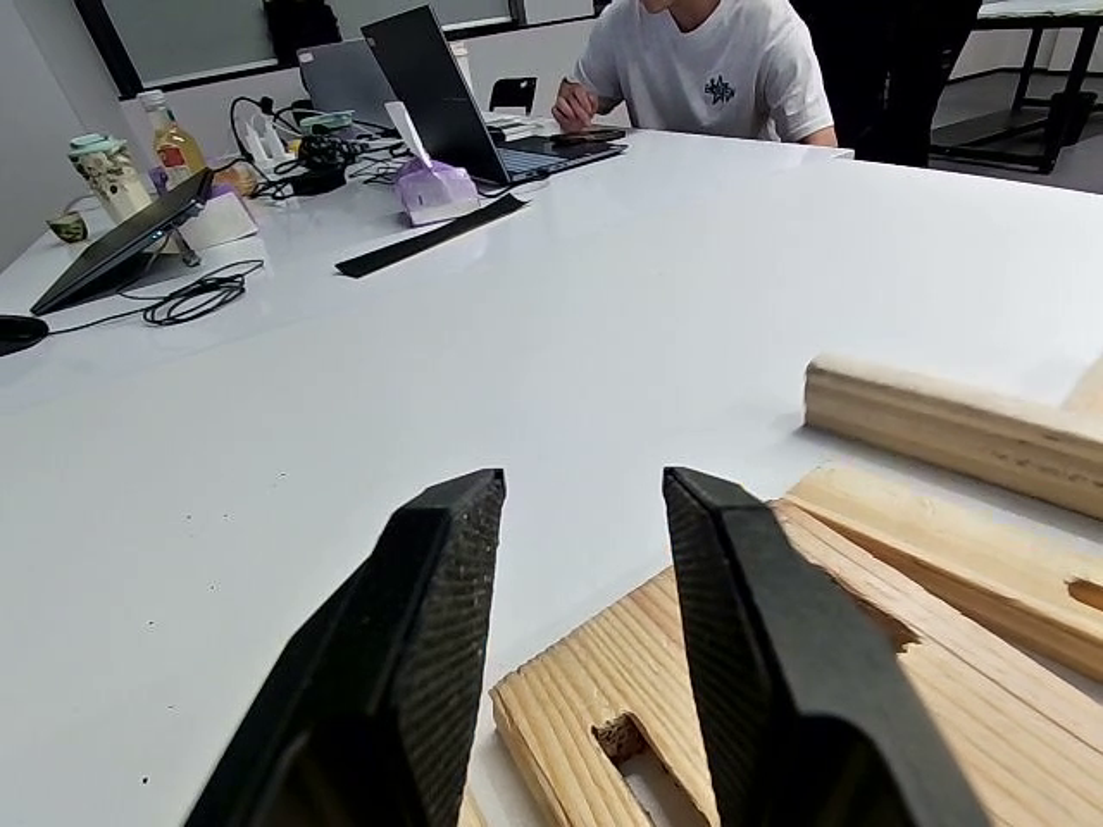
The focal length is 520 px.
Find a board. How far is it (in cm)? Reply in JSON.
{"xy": [1024, 447], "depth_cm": 21.5}
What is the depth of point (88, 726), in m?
0.202
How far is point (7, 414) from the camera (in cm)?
42.0
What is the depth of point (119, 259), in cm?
63.7
